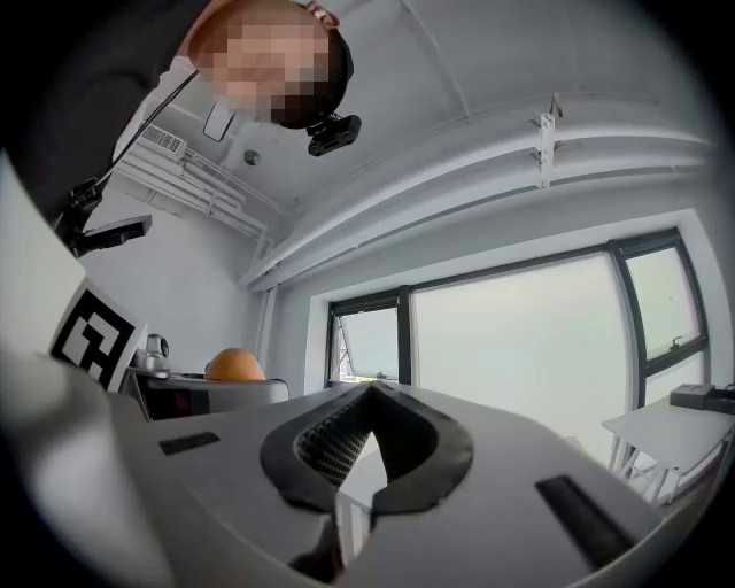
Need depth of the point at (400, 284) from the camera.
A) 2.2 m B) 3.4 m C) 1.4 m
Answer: C)
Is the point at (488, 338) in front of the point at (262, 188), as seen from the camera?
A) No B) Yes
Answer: B)
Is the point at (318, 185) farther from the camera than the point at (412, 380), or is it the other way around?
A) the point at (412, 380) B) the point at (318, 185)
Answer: B)
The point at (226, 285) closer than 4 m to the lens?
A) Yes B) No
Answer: A)
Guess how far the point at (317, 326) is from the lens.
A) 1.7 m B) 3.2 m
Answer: A)
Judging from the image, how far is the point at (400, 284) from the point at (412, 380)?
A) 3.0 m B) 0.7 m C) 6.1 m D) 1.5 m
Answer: B)
